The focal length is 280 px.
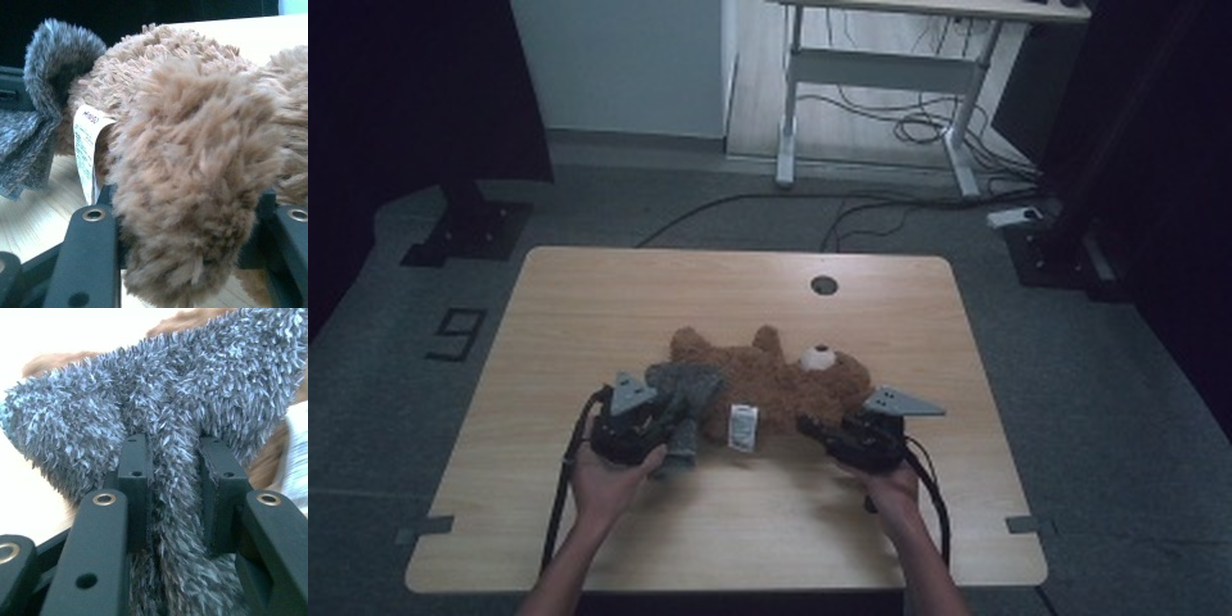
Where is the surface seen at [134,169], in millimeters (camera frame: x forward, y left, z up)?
(76, 5, -4)

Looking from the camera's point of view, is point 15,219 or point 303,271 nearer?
point 303,271

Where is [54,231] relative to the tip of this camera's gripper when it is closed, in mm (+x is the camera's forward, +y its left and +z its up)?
(120, 93, -58)

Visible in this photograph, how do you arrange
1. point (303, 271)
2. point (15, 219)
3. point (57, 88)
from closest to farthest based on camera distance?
1. point (303, 271)
2. point (57, 88)
3. point (15, 219)

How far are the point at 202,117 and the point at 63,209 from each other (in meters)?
0.210

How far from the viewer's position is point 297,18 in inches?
16.65

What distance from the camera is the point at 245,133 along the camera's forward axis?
0.232 feet

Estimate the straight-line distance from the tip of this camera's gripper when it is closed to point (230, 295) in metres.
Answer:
0.075

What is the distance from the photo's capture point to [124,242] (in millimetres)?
73

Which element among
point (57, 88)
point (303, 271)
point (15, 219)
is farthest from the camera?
point (15, 219)

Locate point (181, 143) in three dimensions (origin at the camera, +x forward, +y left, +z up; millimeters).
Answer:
(73, -7, 3)

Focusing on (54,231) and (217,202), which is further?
(54,231)

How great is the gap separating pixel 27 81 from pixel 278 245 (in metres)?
0.194

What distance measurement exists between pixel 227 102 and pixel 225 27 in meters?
0.493

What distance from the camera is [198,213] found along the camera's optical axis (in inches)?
2.71

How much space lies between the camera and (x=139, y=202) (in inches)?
2.83

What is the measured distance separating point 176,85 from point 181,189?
0.097 feet

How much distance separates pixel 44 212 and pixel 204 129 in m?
0.226

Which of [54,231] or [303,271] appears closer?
[303,271]

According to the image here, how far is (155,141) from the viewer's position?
0.075 m

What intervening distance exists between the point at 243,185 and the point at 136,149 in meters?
0.029

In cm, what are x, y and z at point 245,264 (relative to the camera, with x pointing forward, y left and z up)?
(7.9, -2.6, -3.2)

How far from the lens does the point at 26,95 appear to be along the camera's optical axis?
20.9 cm

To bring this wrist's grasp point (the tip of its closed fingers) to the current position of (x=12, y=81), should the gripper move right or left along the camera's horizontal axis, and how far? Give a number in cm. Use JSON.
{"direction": "left", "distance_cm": 11.5}

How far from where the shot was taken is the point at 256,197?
7.1 centimetres

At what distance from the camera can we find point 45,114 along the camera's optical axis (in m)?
0.213

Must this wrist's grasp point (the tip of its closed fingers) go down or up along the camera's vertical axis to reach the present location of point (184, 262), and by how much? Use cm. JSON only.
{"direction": "down", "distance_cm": 2.1}
